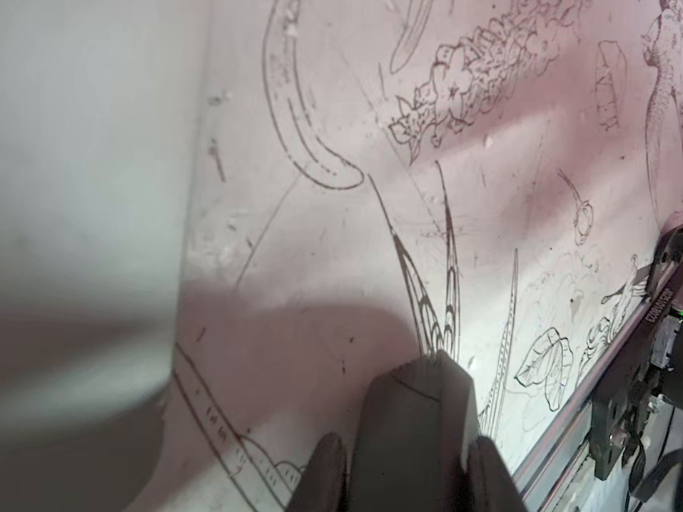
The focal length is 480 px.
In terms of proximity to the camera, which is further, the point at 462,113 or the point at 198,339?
the point at 462,113

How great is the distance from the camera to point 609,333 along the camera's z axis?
0.27m

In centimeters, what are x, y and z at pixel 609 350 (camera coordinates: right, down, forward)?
(16.3, 5.4, 28.0)

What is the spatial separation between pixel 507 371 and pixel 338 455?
118mm

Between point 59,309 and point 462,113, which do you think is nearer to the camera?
point 59,309

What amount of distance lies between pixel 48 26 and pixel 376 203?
0.07 m

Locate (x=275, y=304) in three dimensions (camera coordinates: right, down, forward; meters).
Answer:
(-0.013, 0.009, 0.105)

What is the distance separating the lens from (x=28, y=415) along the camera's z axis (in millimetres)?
80

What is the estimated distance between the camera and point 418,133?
11.9cm

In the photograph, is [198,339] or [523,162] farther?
[523,162]

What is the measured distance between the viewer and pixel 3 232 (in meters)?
0.07

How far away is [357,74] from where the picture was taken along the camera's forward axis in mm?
101

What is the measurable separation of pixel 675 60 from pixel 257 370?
27.9 cm

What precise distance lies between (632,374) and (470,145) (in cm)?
23.3

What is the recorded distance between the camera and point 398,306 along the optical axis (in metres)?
0.13

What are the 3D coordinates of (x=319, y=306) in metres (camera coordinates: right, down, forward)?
(-0.004, 0.010, 0.113)

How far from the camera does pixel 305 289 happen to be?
109mm

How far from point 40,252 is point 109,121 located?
0.02 meters

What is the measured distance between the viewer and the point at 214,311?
96 mm

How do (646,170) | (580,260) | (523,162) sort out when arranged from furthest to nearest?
1. (646,170)
2. (580,260)
3. (523,162)

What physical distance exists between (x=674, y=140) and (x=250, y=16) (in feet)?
1.01

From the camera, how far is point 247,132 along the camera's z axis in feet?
0.29

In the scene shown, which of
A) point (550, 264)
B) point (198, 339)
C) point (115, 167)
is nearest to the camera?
point (115, 167)
